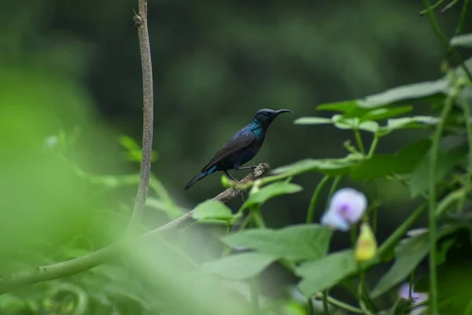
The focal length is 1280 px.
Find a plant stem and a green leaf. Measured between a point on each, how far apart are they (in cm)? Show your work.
Plant stem: pixel (433, 203), depth ≈ 87.2 cm
Green leaf: pixel (285, 241), depth ≈ 90.1 cm
Gap across the image ≈ 10.4 cm
Depth gap = 90.1 - 87.2 = 2.9 cm
Distance = sqrt(gap across the image^2 + depth gap^2) = sqrt(10.4^2 + 2.9^2) = 10.8 cm
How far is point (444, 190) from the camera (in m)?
0.914
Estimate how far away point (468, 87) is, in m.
0.912
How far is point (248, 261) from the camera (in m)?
0.890
